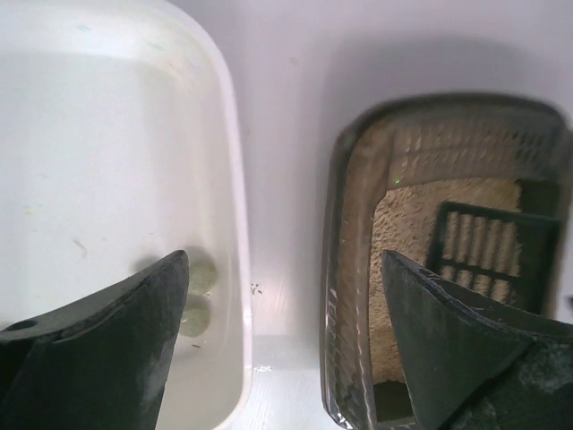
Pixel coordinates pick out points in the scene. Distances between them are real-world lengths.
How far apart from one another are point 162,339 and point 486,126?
0.302 m

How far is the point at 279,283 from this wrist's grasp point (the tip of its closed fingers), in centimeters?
22.6

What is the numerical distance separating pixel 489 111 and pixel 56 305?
419mm

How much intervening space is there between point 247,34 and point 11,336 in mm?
287

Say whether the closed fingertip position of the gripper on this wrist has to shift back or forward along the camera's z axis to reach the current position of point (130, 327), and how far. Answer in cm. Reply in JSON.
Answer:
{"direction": "back", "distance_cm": 5.4}

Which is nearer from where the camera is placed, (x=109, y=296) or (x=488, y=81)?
(x=109, y=296)

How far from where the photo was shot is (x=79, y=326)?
7.4cm

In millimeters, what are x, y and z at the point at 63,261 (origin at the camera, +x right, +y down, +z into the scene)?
(-199, 40, 304)

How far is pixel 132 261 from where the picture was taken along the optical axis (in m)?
0.320

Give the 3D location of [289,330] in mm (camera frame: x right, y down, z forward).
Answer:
(1, 128, 391)

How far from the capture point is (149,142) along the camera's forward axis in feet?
0.967

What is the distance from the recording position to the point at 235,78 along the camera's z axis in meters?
0.297

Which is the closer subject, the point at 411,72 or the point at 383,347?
the point at 411,72

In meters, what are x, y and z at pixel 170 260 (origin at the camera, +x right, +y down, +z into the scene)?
(-0.045, 0.017, 0.131)

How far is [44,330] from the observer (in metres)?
0.069

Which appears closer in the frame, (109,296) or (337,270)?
(109,296)

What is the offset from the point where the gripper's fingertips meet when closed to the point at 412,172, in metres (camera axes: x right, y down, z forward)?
(0.104, -0.054, 0.139)

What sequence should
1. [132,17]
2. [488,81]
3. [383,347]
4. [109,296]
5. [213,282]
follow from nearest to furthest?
1. [109,296]
2. [132,17]
3. [213,282]
4. [488,81]
5. [383,347]

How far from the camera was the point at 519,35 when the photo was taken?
35.9 cm

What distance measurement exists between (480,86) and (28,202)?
44.1 centimetres

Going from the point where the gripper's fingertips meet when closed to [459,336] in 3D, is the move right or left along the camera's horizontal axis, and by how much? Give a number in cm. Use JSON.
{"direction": "right", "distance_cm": 4.2}

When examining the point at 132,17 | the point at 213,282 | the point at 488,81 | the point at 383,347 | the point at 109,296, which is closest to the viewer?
the point at 109,296

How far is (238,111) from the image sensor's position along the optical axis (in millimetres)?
306

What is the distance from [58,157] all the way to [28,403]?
0.271 m

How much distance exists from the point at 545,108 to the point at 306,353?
1.141ft

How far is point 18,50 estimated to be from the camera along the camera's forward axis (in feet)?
0.828

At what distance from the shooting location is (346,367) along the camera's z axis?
0.326m
